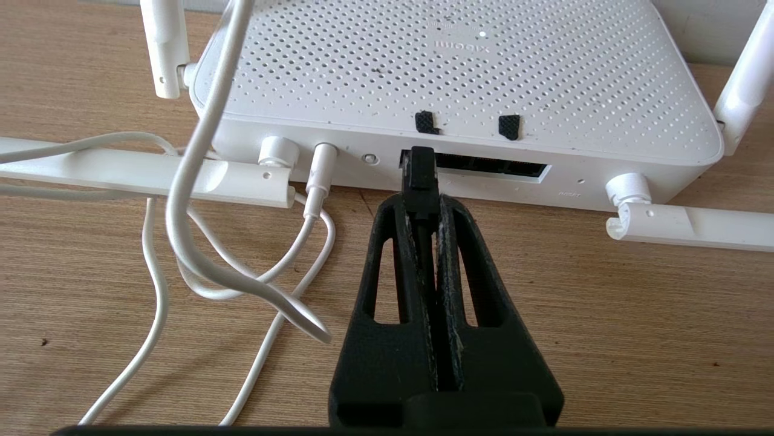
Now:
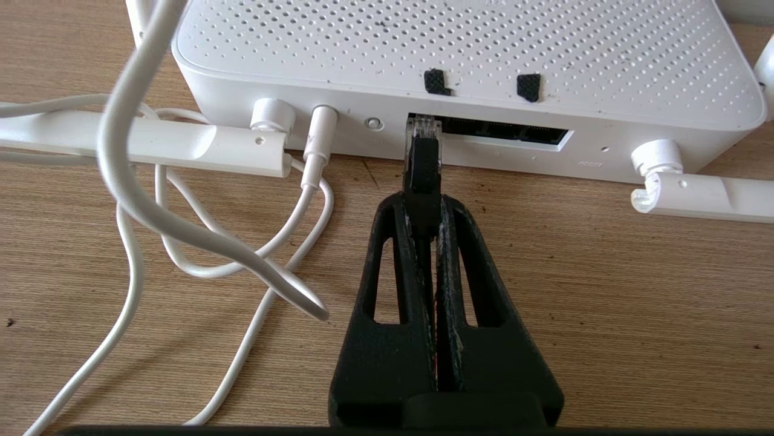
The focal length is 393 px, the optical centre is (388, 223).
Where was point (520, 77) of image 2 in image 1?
[501, 118]
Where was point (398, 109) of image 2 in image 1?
[392, 146]
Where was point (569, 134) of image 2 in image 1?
[547, 168]
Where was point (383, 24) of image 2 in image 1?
[379, 71]
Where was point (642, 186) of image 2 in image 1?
[616, 215]
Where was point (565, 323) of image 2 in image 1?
[546, 340]
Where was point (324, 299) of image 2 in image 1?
[325, 321]
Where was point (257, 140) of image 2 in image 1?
[265, 175]
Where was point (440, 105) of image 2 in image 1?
[430, 142]
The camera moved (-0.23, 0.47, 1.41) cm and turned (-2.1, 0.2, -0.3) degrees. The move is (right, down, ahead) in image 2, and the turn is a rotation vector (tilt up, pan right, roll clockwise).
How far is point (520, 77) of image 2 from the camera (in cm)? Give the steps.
Match in image 1: (501, 118)
Lens distortion: small
With the camera's turn undone = (501, 118) rotated by (2.1, -0.2, 0.3) degrees = (501, 103)
Disparity in y = 103 − 77 = 26 px
Pixels from centre = 103 − 223 = -120 px
Depth = (focal length × move down − pixels from centre × move ahead) / disparity = (393 × 0.47 − (-120) × 1.41) / 26 = (184.71 − (-169.2)) / 26 = 353.91 / 26 = 13.6 cm
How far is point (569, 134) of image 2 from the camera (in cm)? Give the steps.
Match in image 1: (547, 168)
Lens distortion: small
With the camera's turn undone = (547, 168) rotated by (2.1, -0.2, 0.3) degrees = (547, 154)
Disparity in x = 547 − 569 = -22 px
Pixels from centre = 547 − 388 = 159 px
Depth = (focal length × move right − pixels from centre × move ahead) / disparity = (393 × (-0.23) − 159 × 1.41) / (-22) = (-90.39 − 224.19) / (-22) = -314.58 / (-22) = 14.3 cm
